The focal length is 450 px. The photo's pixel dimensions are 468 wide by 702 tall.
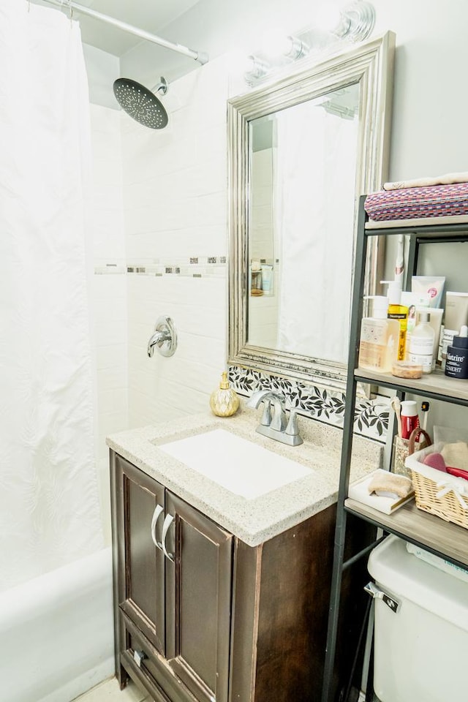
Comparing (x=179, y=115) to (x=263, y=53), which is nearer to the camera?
(x=263, y=53)

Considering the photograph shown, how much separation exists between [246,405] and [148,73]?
1.57 m

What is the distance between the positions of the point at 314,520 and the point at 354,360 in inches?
16.3

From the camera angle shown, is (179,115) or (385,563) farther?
(179,115)

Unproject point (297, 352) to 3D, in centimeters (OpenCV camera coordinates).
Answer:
(21, 1, 148)

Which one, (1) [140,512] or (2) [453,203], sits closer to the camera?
(2) [453,203]

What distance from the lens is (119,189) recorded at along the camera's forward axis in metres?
2.22

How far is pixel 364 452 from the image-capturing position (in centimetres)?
130

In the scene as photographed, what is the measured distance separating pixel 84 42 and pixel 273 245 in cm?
141

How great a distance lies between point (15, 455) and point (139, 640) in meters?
0.71

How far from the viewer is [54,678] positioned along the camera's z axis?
4.75 ft

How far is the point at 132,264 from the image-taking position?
87.7 inches

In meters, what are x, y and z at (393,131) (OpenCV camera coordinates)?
(0.42, -0.58, 1.17)

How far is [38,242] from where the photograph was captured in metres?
1.41

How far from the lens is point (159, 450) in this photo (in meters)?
1.35

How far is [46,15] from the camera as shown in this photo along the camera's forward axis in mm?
1369

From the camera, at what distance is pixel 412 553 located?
1100mm

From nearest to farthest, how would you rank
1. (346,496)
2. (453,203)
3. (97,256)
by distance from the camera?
1. (453,203)
2. (346,496)
3. (97,256)

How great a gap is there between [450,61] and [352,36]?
11.5 inches

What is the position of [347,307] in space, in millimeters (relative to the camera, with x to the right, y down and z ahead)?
(340, -130, 1332)

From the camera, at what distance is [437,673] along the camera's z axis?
1.04 metres

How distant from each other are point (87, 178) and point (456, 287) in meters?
1.19

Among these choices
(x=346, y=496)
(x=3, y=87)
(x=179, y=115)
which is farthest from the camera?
(x=179, y=115)
